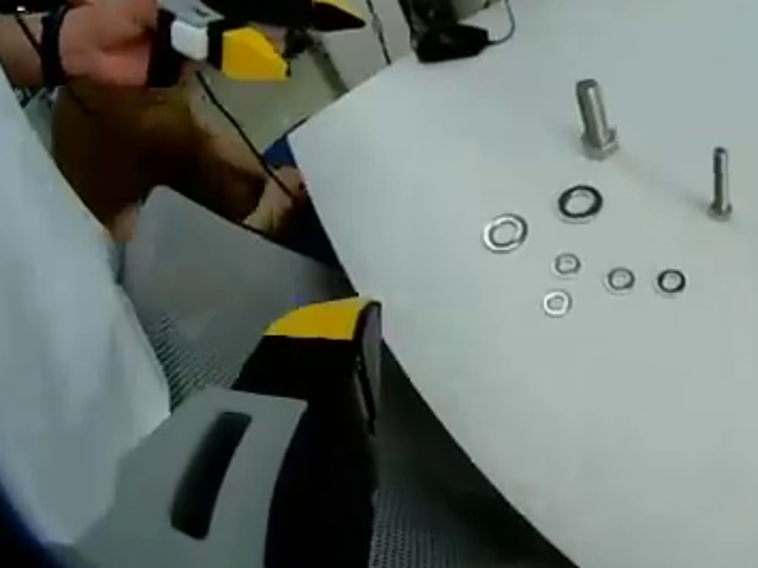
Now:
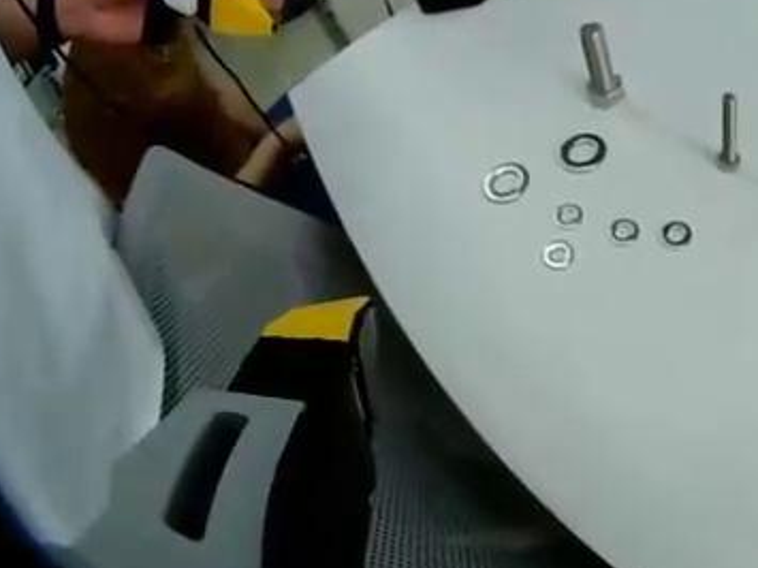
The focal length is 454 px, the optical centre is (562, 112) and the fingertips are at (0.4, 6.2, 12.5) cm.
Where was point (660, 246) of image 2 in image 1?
[655, 294]
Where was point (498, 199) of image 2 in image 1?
[497, 249]
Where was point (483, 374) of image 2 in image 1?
[484, 416]
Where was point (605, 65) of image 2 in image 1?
[600, 119]
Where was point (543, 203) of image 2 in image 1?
[541, 253]
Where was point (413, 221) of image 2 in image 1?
[413, 268]
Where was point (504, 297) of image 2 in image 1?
[504, 344]
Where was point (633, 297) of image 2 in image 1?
[629, 343]
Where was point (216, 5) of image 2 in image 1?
[228, 51]
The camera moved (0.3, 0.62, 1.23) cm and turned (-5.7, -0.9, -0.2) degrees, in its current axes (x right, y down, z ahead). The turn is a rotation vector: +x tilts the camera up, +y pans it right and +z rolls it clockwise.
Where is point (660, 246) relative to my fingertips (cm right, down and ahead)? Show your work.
In image 1: (655, 294)
Lens distortion: small
Corrected for the turn = (655, 294) rotated by (5.7, 0.9, 0.2) degrees = (659, 244)
Shift in y = 244 - 246 = -2 px, too small to triangulate
Estimated depth ≈ 26.6 cm
Right of the camera ≈ 6.0 cm
Down from the camera ≈ 8.3 cm
From the fingertips = (right, down, depth) - fingertips = (6.0, 8.3, 26.6) - (0.4, 6.2, 12.5) = (5.6, 2.1, 14.1) cm
Between the fingers? no
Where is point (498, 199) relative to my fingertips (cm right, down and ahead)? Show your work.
In image 1: (497, 249)
Lens distortion: small
Corrected for the turn = (497, 249) rotated by (5.7, 0.9, 0.2) degrees = (505, 201)
Shift in x = 505 - 498 = 7 px, too small to triangulate
Estimated depth ≈ 32.6 cm
Right of the camera ≈ -4.7 cm
Down from the camera ≈ 6.4 cm
From the fingertips = (right, down, depth) - fingertips = (-4.7, 6.4, 32.6) - (0.4, 6.2, 12.5) = (-5.1, 0.2, 20.1) cm
Between the fingers? no
